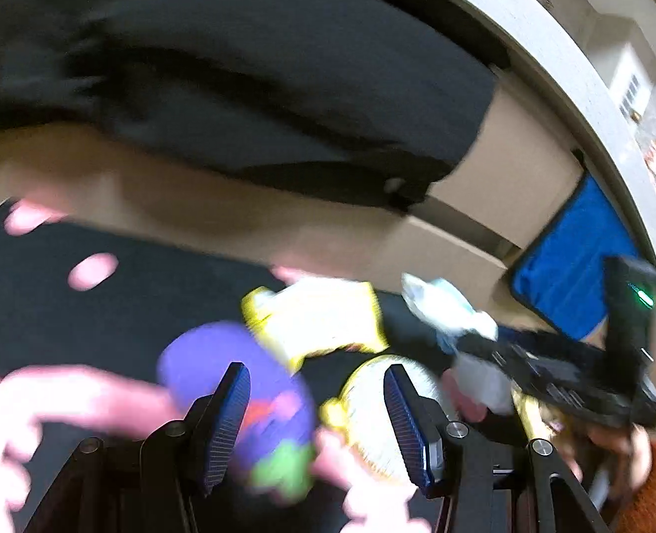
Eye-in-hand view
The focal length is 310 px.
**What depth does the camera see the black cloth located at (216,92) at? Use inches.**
It's roughly 6.2 in from the lens.

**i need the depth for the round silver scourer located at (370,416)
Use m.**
It's roughly 0.186 m from the lens.

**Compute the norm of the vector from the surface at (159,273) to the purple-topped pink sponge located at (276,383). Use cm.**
About 12.7 cm apart.

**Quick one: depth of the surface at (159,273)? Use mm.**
About 206 mm.

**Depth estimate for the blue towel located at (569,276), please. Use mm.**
The depth is 335 mm.

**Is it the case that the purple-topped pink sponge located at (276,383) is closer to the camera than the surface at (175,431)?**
no

